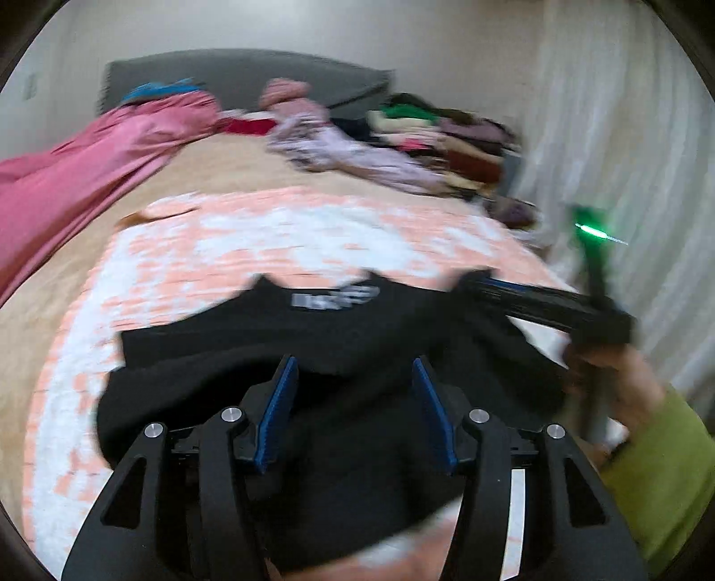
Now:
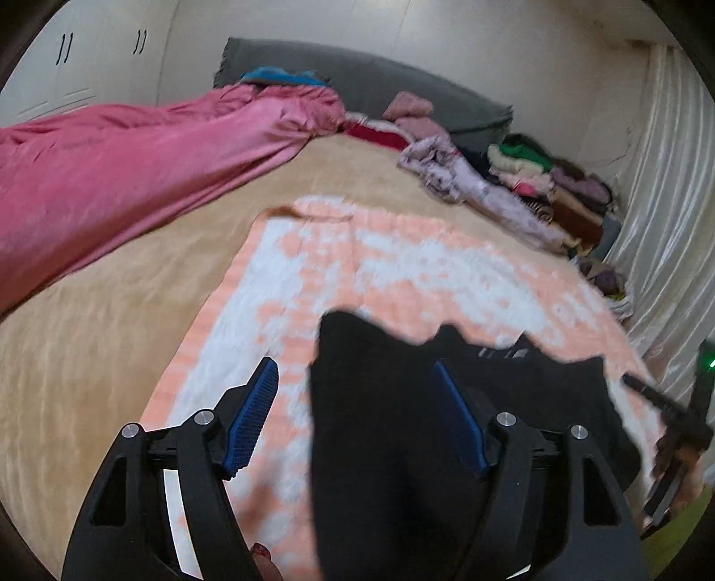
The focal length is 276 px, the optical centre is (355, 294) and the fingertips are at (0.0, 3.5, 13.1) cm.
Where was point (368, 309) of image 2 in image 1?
[192, 283]
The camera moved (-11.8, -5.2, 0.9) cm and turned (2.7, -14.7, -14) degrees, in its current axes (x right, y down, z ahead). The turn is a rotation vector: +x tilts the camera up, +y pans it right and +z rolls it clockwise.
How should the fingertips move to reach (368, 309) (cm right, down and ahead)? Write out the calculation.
Match in image 1: (192, 283)
Lens distortion: too large to triangulate
Depth ≈ 30.3 cm
Right of the camera = (x - centre x) * depth / focal length = (368 - 355) * 30.3 / 276 = 1.4 cm
Down from the camera = (y - centre y) * depth / focal length = (309 - 294) * 30.3 / 276 = 1.6 cm
Offset = (right, down, depth) - fingertips = (1.4, 1.6, 30.3) - (0.0, 3.5, 13.1) = (1.4, -1.9, 17.2) cm
Between the fingers? no
